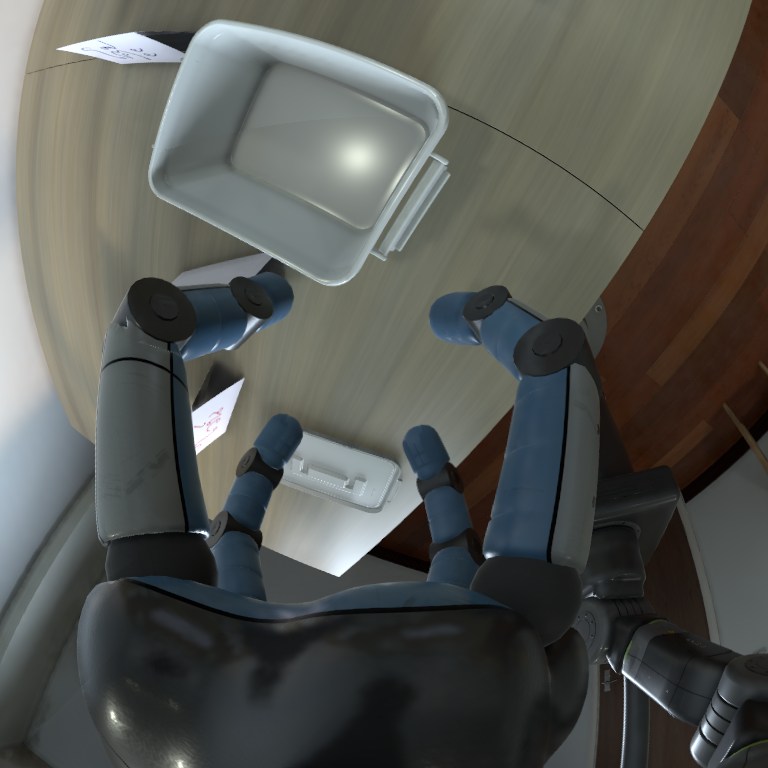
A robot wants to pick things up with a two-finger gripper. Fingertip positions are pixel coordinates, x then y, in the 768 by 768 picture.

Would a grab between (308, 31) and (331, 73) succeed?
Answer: No

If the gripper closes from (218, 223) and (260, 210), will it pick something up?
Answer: No

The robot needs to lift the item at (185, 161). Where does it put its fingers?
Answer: [[302, 76], [318, 22]]

